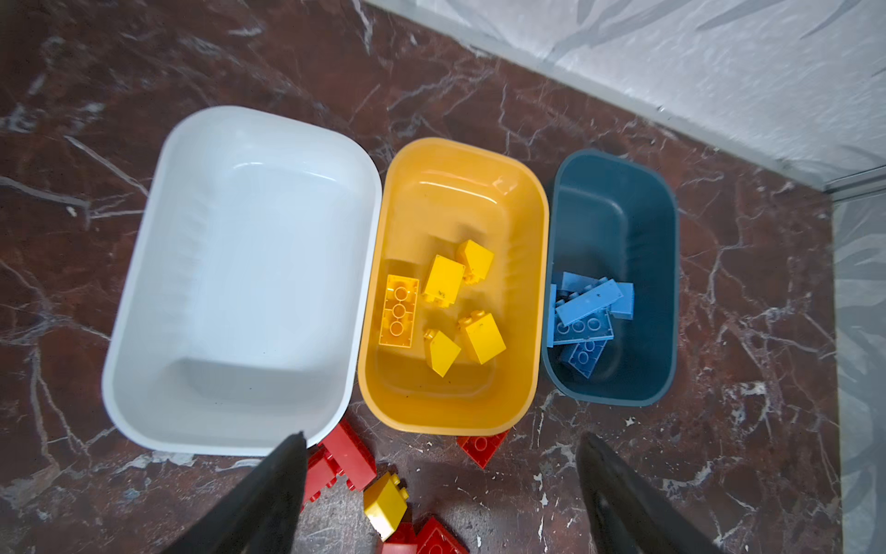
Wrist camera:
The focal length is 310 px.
After a vertical cut through the gripper's center, which piece, right or left, should I keep to hold on to the red lego at (481,447)? Answer: right
In a 180-degree rotated copy of this photo, is the gripper to the right of the yellow lego at (478,328)? Answer: yes
